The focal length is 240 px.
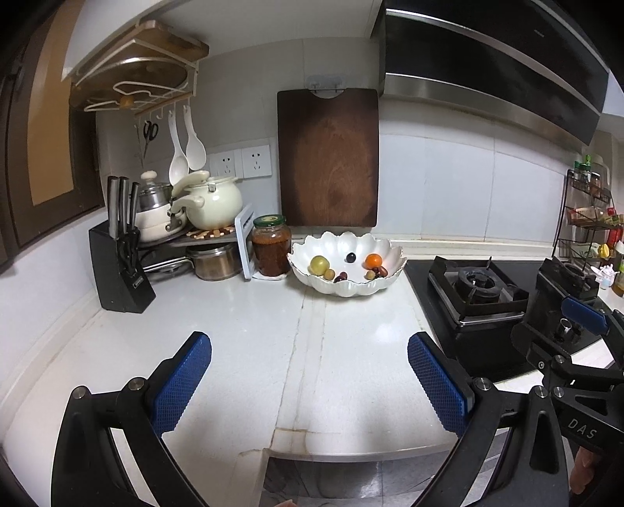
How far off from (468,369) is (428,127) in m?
0.611

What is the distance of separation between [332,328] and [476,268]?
39.8cm

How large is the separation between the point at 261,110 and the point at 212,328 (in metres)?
0.576

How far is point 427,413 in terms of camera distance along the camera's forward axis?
25.5 centimetres

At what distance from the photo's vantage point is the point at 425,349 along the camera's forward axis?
0.299 feet

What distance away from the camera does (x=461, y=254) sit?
26.82 inches

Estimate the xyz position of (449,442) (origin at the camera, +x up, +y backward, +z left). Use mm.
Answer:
(-229, -206, -181)

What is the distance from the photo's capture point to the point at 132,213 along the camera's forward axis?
42.9 cm

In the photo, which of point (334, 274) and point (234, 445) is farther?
point (334, 274)

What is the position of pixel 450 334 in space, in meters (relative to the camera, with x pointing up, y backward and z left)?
(-0.129, -0.382, -0.265)

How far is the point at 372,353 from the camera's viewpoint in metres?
0.372

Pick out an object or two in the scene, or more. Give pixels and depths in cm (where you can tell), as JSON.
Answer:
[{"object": "spice rack", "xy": [589, 226]}, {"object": "hanging cutting board", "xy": [330, 164], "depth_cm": 59.6}, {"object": "knife block", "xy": [119, 265], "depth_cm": 41.7}, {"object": "yellow-green fruit", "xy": [319, 264], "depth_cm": 58.0}, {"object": "kettle", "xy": [211, 201], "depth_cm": 54.1}, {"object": "dark grape", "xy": [351, 256], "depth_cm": 64.6}]

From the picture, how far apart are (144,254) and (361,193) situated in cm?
70.7

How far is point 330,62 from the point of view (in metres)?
0.481

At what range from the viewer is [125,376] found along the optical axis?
1.009 feet

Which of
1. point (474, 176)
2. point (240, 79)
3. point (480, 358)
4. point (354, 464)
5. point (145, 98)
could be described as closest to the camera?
point (354, 464)

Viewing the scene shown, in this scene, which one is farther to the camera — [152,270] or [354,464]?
[152,270]

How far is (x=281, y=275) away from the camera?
619mm
